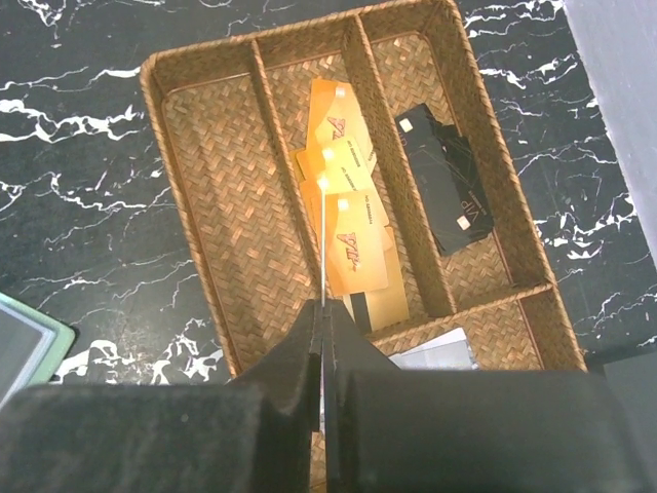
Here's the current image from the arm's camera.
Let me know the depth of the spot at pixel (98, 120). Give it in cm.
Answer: 37.6
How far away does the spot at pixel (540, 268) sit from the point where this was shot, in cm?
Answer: 35.2
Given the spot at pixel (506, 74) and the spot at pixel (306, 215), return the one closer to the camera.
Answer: spot at pixel (306, 215)
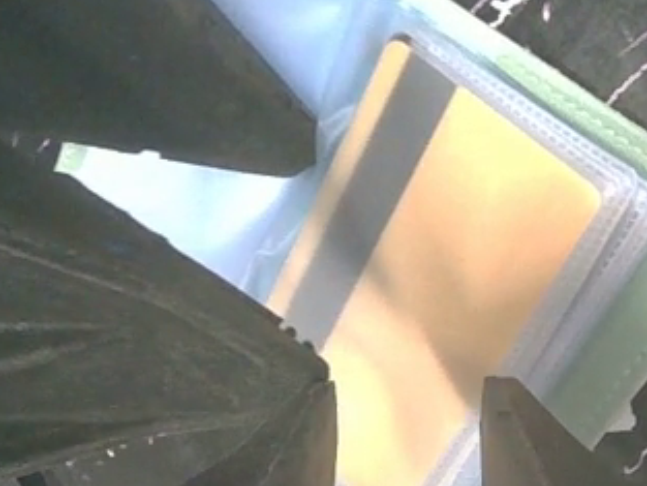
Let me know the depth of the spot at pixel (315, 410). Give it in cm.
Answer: 12.2
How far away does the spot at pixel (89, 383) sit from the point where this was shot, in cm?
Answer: 13.6
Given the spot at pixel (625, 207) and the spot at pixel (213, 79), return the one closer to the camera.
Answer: spot at pixel (625, 207)
